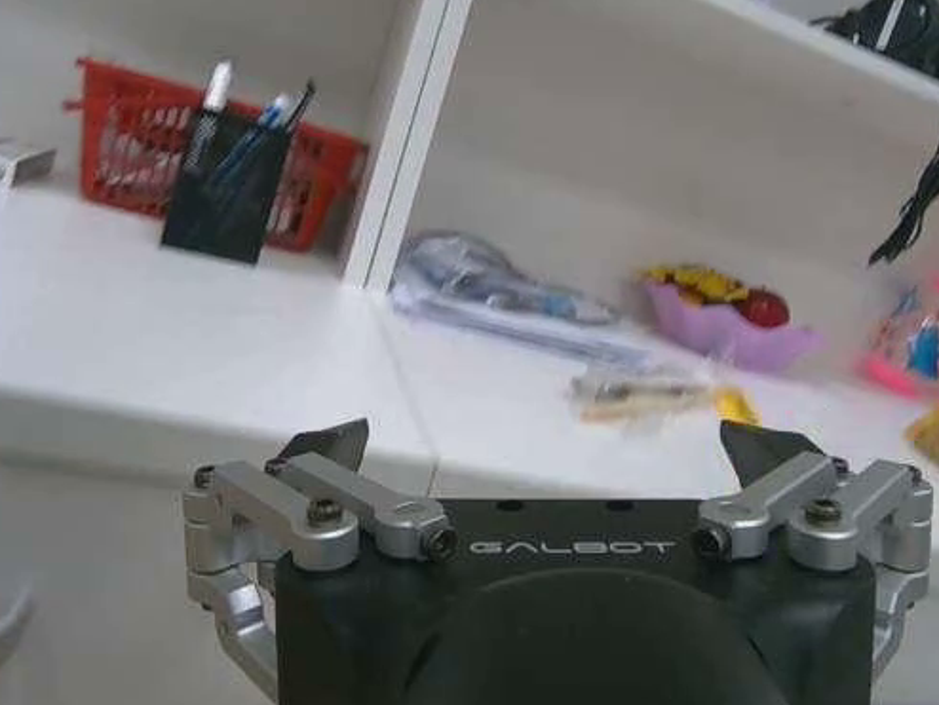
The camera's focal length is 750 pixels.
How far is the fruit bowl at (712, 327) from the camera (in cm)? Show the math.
Real size ≈ 16.7 cm
Opposite edges: (655, 309), (801, 356)
Size in the image = √((801 - 655)² + (356 - 309)²) = 153 px
Distance from the camera = focal length × real size / size in the image = 750 × 16.7 / 153 = 81.9 cm
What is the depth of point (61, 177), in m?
0.711
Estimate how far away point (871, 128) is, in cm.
97.8
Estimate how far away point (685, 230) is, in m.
0.978
